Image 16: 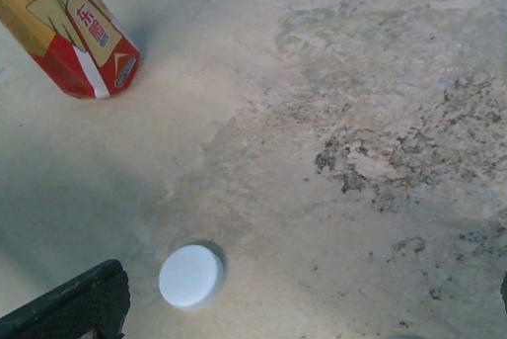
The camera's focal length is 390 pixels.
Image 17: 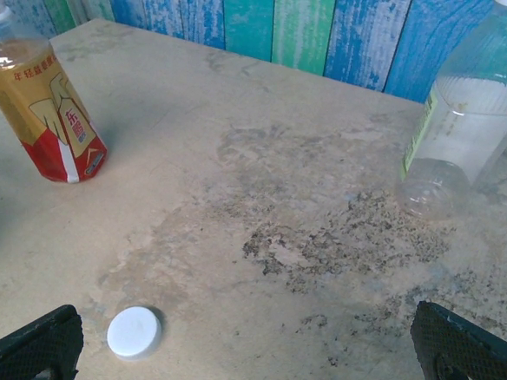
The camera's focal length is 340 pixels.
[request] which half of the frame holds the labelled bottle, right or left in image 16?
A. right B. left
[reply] B.
